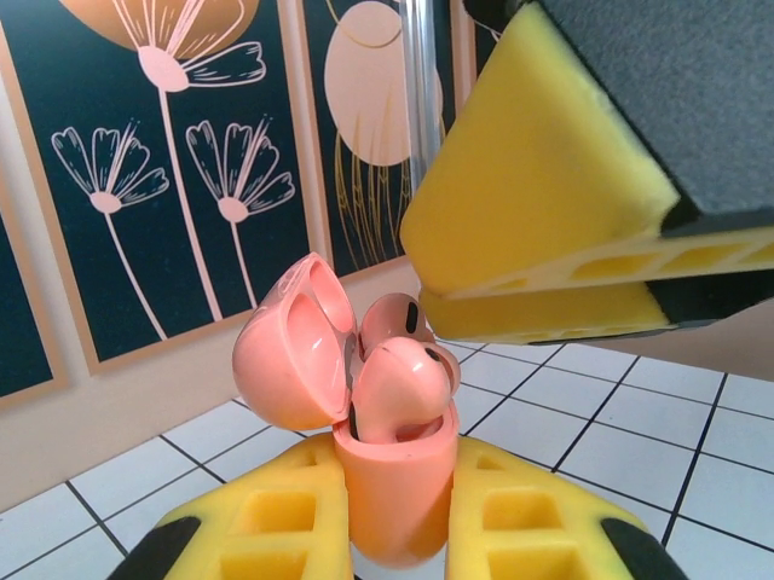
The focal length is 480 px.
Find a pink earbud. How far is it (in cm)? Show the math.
Location: (406, 381)
Endpoints: (354, 382), (449, 404)
Size in the image = √((449 − 354)² + (404 − 382)²) = 98 px
Real size ≈ 1.6 cm
Distance from the camera = focal length × real size / size in the image = 480 × 1.6 / 98 = 7.8 cm
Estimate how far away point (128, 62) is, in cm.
49.7
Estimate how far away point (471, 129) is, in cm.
6.7
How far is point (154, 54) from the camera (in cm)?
51.5
